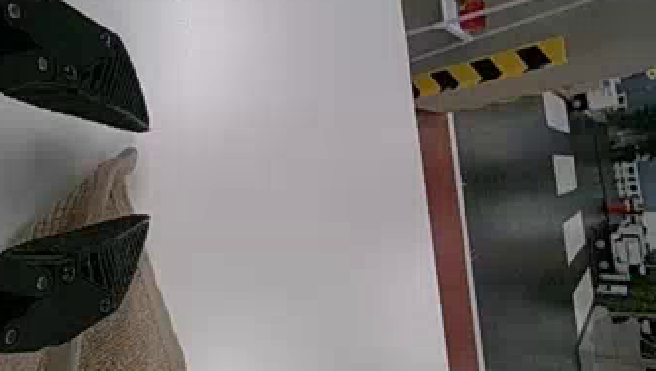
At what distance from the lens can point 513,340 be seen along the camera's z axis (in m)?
3.554

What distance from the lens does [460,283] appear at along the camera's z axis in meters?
2.782

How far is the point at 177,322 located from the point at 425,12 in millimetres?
2089

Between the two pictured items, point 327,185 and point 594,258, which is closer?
point 327,185

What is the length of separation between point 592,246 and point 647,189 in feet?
18.873

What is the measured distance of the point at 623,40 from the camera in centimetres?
164.0

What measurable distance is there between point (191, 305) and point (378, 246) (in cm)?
20.8

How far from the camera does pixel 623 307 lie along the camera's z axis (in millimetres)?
7270

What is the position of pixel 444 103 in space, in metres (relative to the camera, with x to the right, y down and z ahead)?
(0.663, -0.475, 2.480)

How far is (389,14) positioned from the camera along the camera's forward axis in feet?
1.584

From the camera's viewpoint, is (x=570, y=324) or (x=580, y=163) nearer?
(x=570, y=324)

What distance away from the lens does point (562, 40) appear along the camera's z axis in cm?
172.7

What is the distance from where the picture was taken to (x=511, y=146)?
4.209m

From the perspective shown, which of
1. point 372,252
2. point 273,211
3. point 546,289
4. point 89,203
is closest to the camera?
point 89,203

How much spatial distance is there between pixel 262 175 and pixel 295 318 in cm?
10.9

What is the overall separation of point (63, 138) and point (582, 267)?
25.253 ft

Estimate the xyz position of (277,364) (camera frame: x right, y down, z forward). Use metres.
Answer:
(-0.036, 0.125, 0.298)

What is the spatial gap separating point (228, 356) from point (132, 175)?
128 mm

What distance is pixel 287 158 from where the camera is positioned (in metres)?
0.331

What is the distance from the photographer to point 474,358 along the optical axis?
285.7cm

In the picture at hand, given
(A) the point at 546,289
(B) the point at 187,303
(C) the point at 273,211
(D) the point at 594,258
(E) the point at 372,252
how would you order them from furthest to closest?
(D) the point at 594,258 > (A) the point at 546,289 > (E) the point at 372,252 > (C) the point at 273,211 > (B) the point at 187,303

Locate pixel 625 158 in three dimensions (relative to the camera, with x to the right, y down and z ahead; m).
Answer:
(8.145, -0.769, 12.255)

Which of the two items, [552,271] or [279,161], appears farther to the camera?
[552,271]
